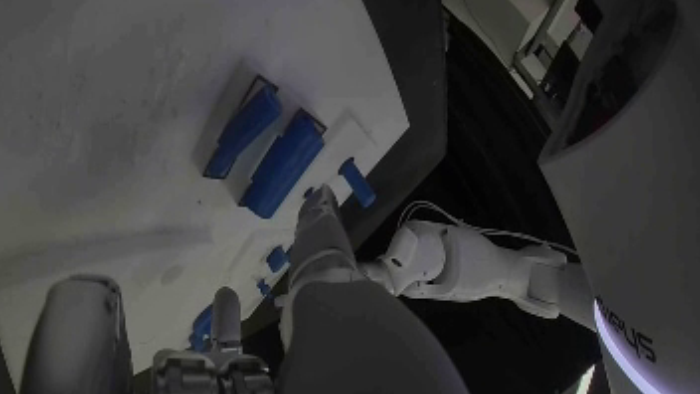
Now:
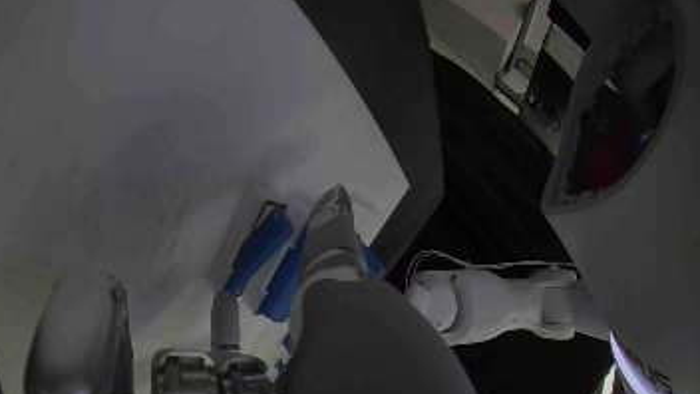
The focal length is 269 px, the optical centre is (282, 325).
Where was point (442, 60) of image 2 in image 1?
[462, 28]
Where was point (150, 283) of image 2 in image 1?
[133, 146]
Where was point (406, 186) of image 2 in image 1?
[407, 124]
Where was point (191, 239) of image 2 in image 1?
[180, 107]
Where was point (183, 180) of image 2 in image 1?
[178, 40]
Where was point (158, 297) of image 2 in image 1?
[140, 164]
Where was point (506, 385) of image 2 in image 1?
[485, 361]
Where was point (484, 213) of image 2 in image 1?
[484, 189]
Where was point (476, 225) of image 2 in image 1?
[475, 198]
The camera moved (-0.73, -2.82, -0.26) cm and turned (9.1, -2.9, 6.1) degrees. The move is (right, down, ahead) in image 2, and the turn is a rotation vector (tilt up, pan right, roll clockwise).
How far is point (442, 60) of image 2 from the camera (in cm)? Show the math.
In image 1: (462, 28)
Lens distortion: too large to triangulate
Depth by eye ≈ 92.8 cm
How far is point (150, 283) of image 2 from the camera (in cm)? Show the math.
In image 1: (133, 146)
Lens distortion: too large to triangulate
Depth by eye ≈ 12.8 cm
